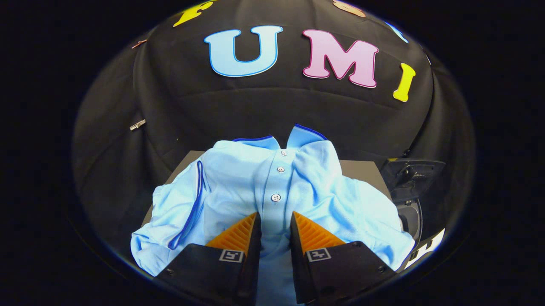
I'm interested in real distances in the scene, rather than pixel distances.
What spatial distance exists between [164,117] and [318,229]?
37.11 inches

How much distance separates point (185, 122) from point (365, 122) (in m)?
1.058

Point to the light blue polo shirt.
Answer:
(238, 187)

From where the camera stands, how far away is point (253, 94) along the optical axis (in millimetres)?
575

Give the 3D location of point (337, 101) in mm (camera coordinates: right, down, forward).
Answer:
(306, -305, 585)

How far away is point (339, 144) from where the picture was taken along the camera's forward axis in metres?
0.767

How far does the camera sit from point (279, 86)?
0.550m

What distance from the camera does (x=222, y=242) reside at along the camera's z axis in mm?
77

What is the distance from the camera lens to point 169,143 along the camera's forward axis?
72.1 centimetres

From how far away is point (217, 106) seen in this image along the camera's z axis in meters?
0.610

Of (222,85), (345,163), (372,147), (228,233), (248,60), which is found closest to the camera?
(228,233)

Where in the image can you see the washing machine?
(411, 214)

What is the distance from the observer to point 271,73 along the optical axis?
50.1cm

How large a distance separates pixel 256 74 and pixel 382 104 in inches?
27.83

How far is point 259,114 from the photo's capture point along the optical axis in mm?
652

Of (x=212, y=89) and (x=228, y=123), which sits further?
(x=228, y=123)

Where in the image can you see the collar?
(298, 135)

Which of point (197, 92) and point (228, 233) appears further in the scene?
point (197, 92)

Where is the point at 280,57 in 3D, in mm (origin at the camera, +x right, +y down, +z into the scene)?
(17, -483, 438)

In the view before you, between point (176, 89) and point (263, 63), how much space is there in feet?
1.595

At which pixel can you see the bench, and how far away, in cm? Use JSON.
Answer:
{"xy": [361, 169], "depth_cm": 21.9}
